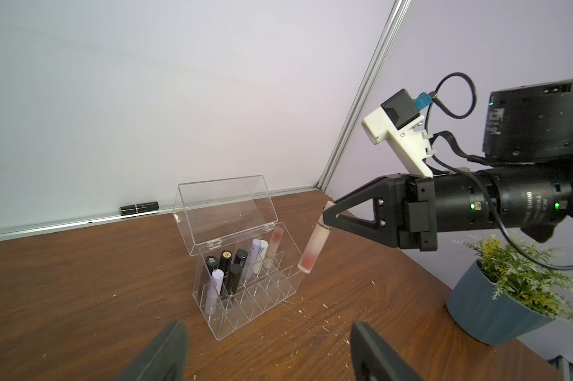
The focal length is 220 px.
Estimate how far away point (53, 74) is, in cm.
32.9
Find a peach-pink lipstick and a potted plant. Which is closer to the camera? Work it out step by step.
Peach-pink lipstick: pixel (313, 249), depth ≈ 28.6 cm
Potted plant: pixel (506, 293), depth ≈ 41.4 cm
Depths: 28.6 < 41.4
Closer to the camera: peach-pink lipstick
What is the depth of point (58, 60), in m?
0.33
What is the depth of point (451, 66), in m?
0.58
